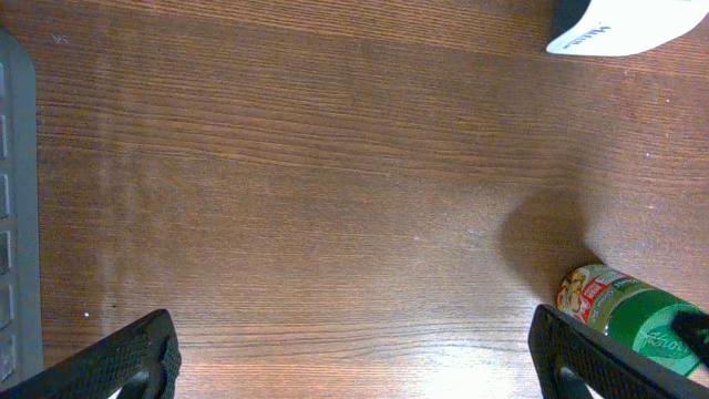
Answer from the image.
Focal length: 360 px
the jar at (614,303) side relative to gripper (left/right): right
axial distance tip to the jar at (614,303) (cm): 14.6
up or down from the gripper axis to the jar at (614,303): down
